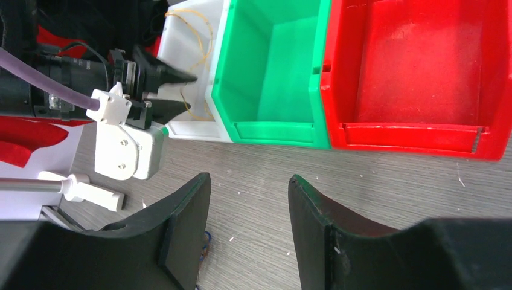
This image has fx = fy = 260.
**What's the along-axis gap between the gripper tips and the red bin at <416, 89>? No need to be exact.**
11 cm

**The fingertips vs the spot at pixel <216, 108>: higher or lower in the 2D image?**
lower

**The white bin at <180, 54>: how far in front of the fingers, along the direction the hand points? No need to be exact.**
27 cm

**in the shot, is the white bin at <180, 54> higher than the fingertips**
yes

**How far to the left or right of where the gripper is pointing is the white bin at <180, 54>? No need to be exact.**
left 10 cm

